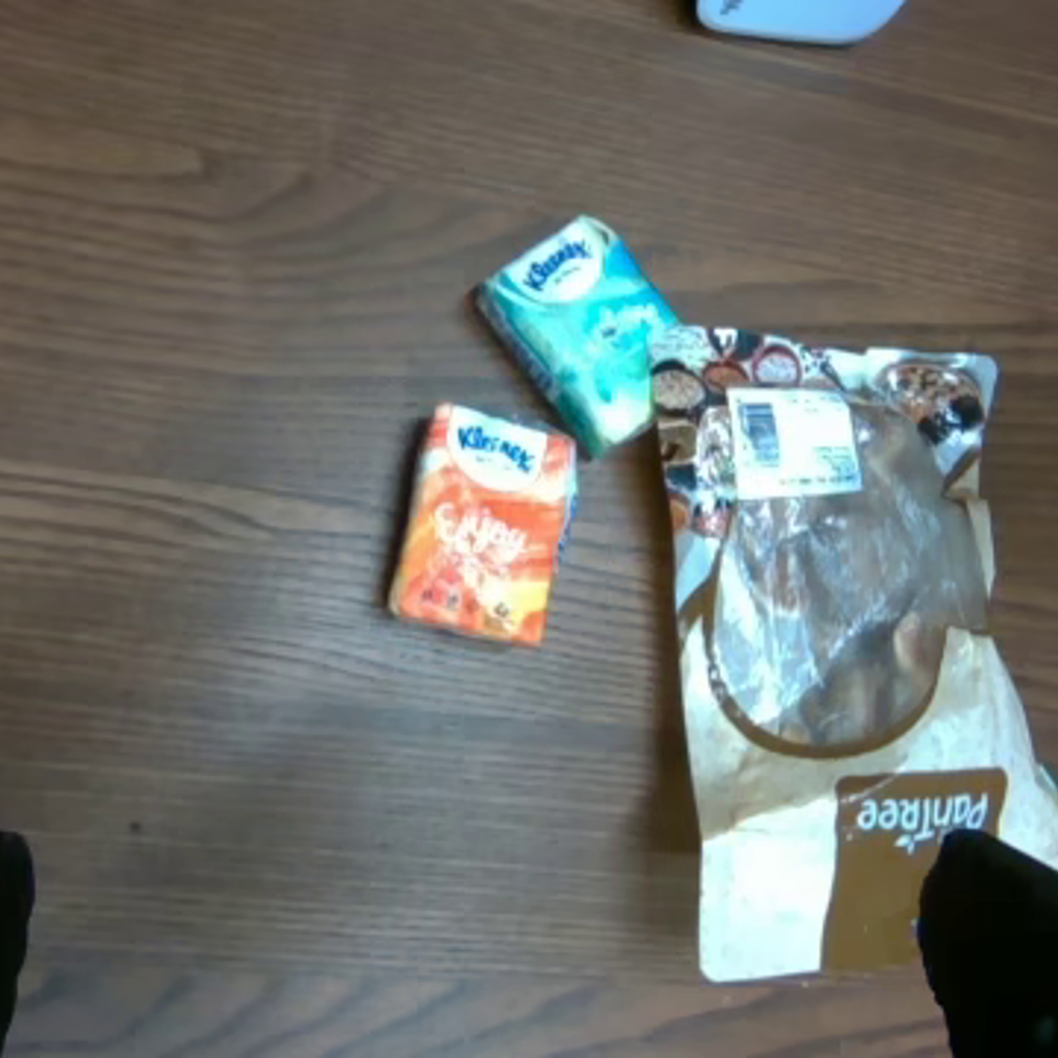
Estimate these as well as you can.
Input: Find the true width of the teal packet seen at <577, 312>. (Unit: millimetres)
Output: 55 mm
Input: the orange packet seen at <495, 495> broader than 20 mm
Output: yes
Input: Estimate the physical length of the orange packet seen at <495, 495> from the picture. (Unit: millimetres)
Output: 71 mm
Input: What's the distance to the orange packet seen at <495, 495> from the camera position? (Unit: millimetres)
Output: 319 mm
